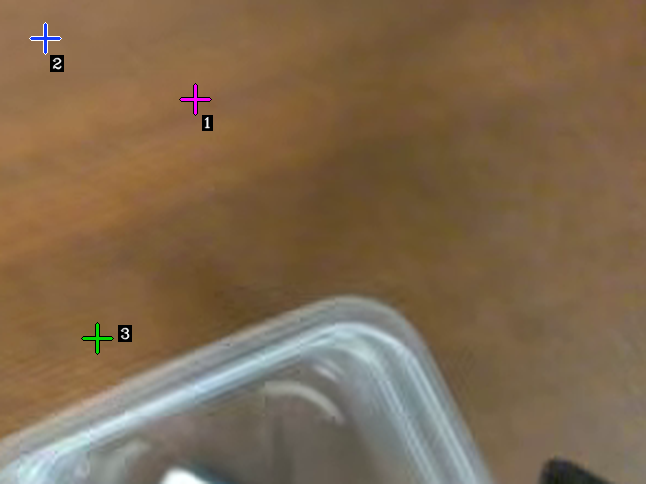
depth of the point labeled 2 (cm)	30.6
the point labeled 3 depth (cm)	28.4
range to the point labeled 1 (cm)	31.0
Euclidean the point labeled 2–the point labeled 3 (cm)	13.8
